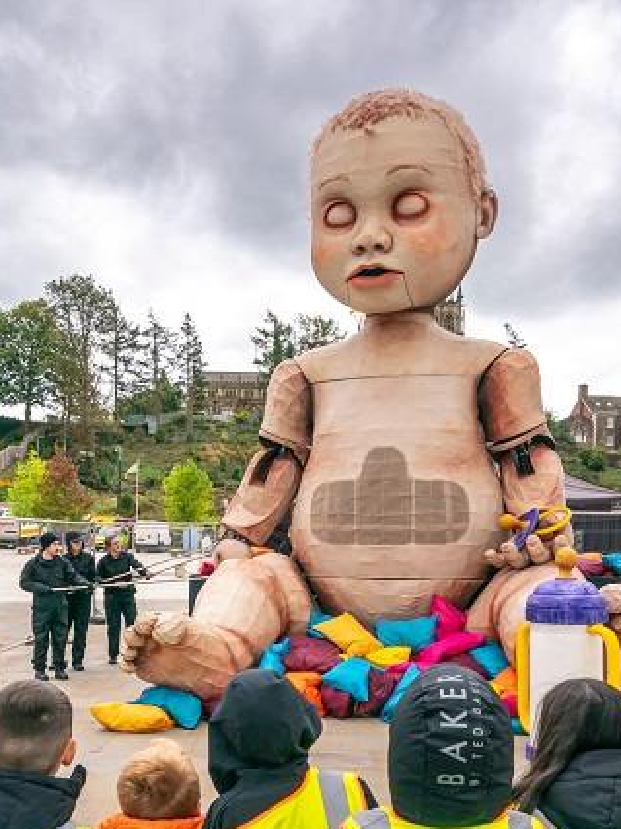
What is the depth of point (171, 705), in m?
5.29
